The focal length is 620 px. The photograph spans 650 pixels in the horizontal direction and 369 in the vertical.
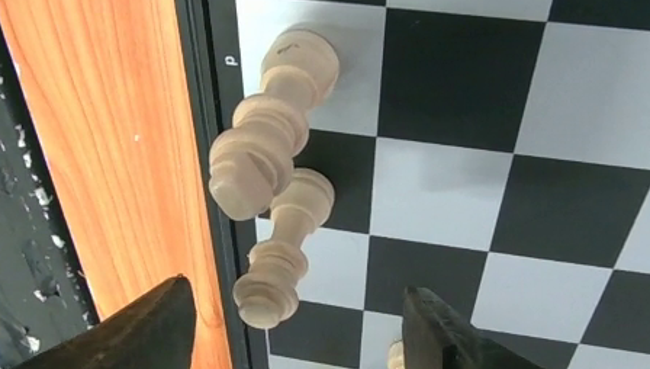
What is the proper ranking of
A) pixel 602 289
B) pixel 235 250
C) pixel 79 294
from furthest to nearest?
pixel 79 294 > pixel 235 250 > pixel 602 289

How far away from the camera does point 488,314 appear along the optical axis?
0.20 meters

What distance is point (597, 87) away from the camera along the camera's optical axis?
146mm

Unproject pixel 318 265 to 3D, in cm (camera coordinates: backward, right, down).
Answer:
(-20.1, -0.2, 2.6)

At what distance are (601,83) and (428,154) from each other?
0.04 meters

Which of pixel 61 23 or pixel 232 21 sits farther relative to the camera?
pixel 61 23

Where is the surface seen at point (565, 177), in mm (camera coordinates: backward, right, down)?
(-163, 62, -2)

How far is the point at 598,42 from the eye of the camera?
140 millimetres

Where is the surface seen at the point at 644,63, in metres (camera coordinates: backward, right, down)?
(-0.140, 0.071, -0.027)

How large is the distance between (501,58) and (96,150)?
141mm

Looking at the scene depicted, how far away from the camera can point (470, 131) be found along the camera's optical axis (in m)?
0.16

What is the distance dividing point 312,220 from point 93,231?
4.53 inches

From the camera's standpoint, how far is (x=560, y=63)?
144mm

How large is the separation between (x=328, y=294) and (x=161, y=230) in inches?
2.83

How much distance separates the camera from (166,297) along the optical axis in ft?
0.42

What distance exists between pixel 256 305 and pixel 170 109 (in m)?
0.08

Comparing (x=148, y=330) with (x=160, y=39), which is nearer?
(x=148, y=330)

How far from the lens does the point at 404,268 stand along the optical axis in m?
0.19

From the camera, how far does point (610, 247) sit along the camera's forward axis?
0.17 meters

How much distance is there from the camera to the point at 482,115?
0.16 meters

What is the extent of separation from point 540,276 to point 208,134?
106 mm

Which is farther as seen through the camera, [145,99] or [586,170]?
[145,99]

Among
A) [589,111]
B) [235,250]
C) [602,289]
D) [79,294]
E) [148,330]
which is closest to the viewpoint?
[148,330]
